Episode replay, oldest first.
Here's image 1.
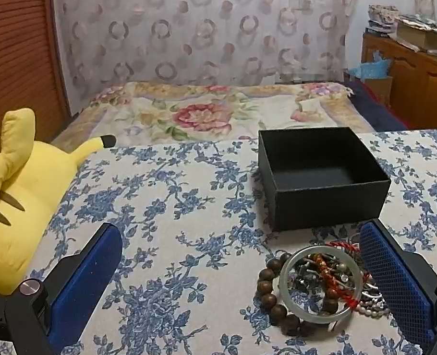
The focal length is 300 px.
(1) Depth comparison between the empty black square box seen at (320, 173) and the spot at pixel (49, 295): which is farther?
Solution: In this photo, of the empty black square box seen at (320, 173) and the spot at pixel (49, 295), the more distant one is the empty black square box seen at (320, 173).
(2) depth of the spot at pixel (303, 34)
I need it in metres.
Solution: In this image, the depth of the spot at pixel (303, 34) is roughly 1.983 metres.
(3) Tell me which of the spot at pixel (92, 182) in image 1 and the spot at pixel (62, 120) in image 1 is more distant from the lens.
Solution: For the spot at pixel (92, 182) in image 1 versus the spot at pixel (62, 120) in image 1, the deeper object is the spot at pixel (62, 120) in image 1.
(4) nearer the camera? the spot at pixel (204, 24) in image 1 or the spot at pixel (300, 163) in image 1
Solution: Out of the spot at pixel (204, 24) in image 1 and the spot at pixel (300, 163) in image 1, closest to the camera is the spot at pixel (300, 163) in image 1.
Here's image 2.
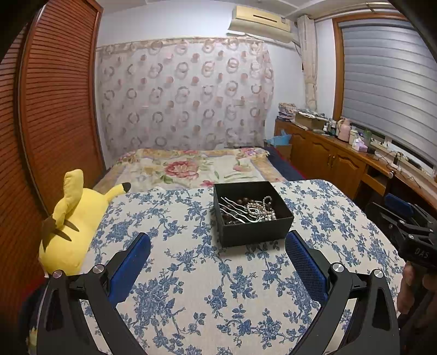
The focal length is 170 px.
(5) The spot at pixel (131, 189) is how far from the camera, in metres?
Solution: The depth at the spot at pixel (131, 189) is 0.884 metres.
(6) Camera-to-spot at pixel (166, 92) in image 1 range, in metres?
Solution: The distance between the camera and the spot at pixel (166, 92) in image 1 comes out to 1.434 metres.
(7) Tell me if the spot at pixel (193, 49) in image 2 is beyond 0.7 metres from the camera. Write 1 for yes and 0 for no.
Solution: 1
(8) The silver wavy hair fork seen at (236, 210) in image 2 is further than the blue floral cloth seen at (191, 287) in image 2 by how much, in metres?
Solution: Behind the blue floral cloth seen at (191, 287) in image 2, at a greater camera distance, sits the silver wavy hair fork seen at (236, 210) in image 2, by 0.119 metres.
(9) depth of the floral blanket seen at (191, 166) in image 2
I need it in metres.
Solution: In camera coordinates, the floral blanket seen at (191, 166) in image 2 has a depth of 1.247 metres.
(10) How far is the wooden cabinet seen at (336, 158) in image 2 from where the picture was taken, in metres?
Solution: The range from the camera to the wooden cabinet seen at (336, 158) in image 2 is 1.269 metres.
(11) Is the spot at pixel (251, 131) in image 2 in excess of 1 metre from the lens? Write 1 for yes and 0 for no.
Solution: 1
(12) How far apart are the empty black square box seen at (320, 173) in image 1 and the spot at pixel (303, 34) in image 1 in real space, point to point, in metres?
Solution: The spot at pixel (303, 34) in image 1 lies at a distance from the empty black square box seen at (320, 173) in image 1 of about 1.990 metres.
